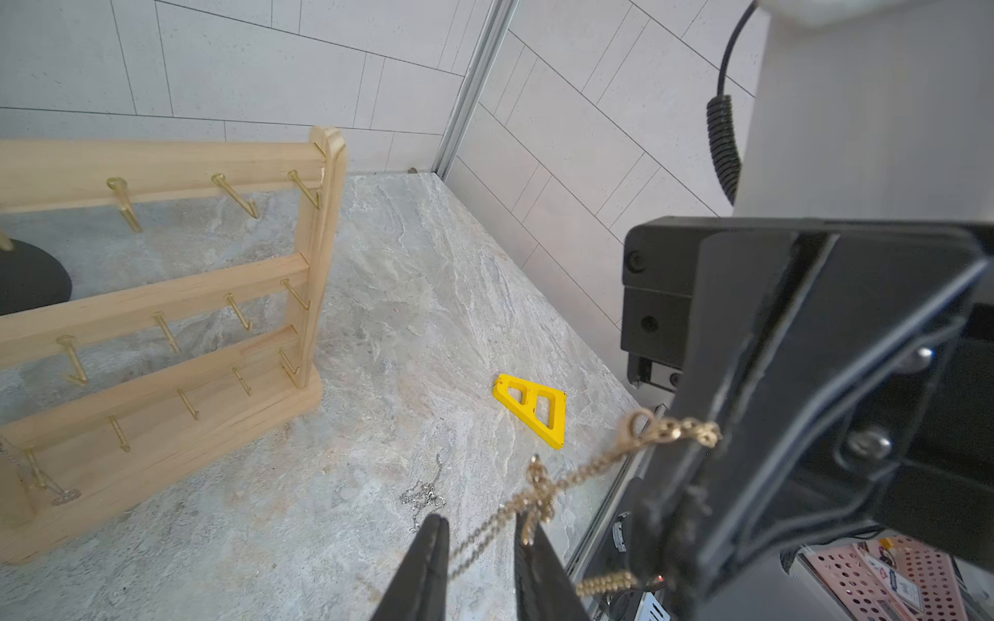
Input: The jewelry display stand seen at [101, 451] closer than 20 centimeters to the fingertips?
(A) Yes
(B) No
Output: B
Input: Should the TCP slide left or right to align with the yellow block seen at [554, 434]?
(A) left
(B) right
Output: B
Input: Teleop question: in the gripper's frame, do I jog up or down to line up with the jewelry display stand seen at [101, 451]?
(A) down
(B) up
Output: A
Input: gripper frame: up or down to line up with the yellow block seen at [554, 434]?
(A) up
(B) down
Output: B
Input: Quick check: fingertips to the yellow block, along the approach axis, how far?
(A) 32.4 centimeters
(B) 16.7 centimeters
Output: A
